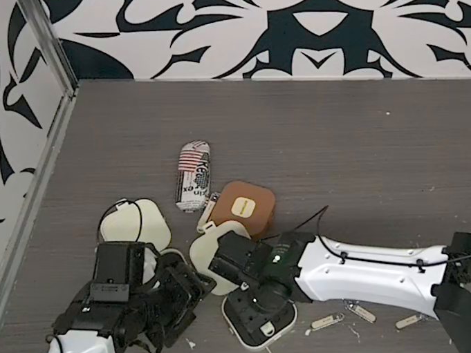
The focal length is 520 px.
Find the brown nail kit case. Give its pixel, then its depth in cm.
(252, 204), 99.8 cm
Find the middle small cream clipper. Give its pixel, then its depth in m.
(361, 311), 0.880 m
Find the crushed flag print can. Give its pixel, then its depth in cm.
(194, 176), 101.7 cm
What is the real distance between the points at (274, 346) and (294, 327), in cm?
4.5
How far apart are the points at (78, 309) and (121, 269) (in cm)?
6.9
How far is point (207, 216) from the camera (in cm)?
99.7
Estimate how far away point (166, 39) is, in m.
1.180
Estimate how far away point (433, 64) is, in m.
1.235
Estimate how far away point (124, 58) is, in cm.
122.2
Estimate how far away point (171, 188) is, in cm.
104.2
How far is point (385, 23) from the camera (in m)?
1.151
